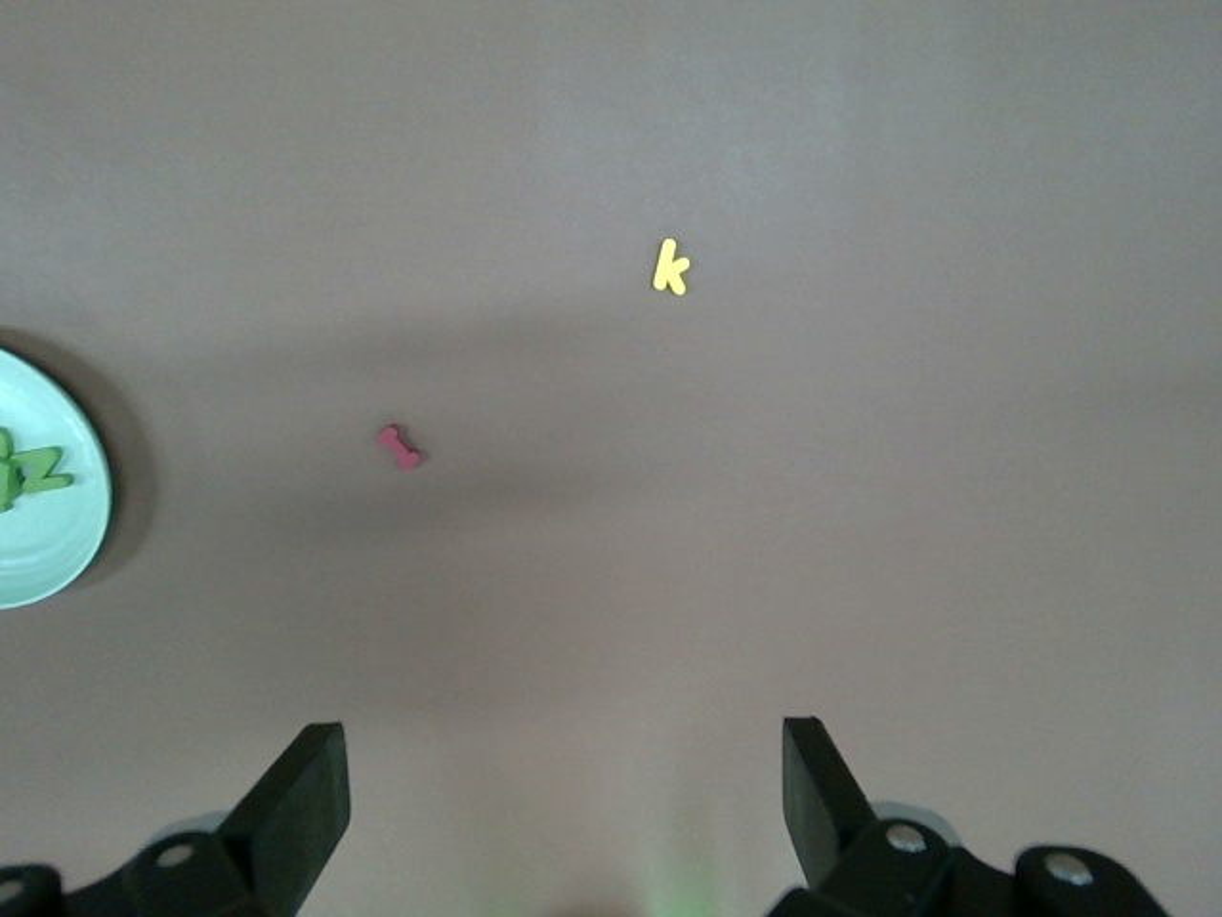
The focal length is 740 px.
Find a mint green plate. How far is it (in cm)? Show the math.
Pixel: (58, 516)
Edges: (55, 384), (55, 593)
Apparent size = 593 − 384 = 209 px
Actual size ≈ 15.1 cm
Distance = focal length × actual size ÷ apparent size = 740 × 15.1 ÷ 209 = 53.5 cm
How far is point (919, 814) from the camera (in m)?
0.642
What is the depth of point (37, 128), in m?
0.461
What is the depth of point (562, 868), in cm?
64.6
